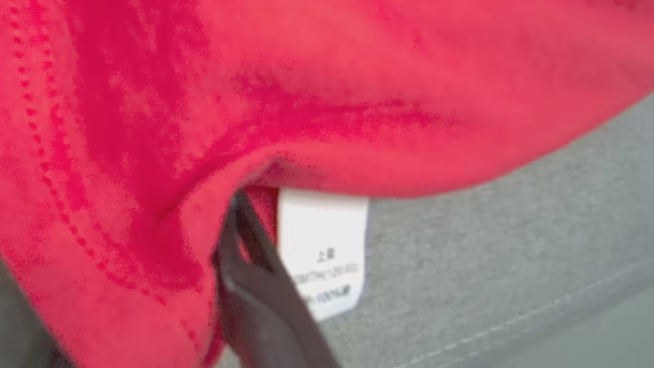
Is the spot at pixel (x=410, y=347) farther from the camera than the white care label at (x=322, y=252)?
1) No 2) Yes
2
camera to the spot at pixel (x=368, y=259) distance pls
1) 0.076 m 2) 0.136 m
2
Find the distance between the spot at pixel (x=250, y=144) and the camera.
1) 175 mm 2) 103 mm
2
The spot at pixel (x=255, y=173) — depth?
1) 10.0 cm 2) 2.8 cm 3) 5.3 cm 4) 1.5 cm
1
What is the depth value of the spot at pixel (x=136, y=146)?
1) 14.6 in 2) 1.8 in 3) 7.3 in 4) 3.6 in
4
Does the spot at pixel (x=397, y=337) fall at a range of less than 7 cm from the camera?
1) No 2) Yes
1
